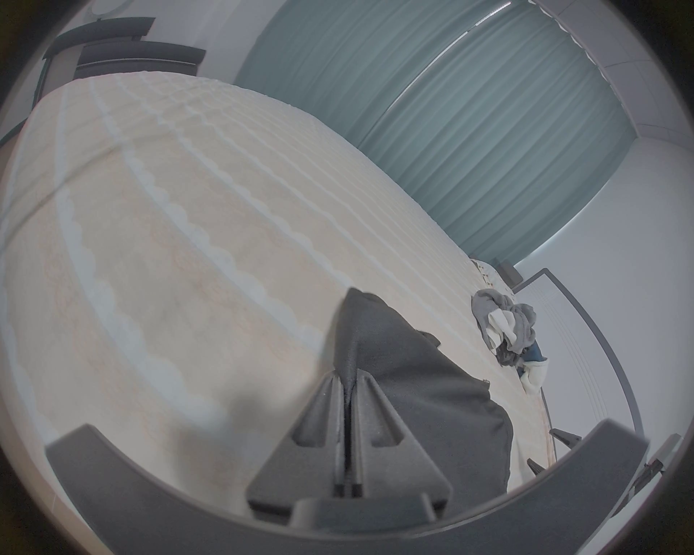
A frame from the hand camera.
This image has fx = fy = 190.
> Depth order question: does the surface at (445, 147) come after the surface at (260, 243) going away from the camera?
Yes.
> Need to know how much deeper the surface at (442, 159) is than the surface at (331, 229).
The surface at (442, 159) is farther from the camera than the surface at (331, 229) by 95.8 cm.
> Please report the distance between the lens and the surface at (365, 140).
The image puts the surface at (365, 140) at a depth of 129.1 cm.
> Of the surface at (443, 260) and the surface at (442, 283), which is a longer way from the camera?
Between the surface at (442, 283) and the surface at (443, 260), the one that lies farther from the camera is the surface at (443, 260).
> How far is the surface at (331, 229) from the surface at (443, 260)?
The segment joining the surface at (331, 229) and the surface at (443, 260) has a length of 46.0 cm.
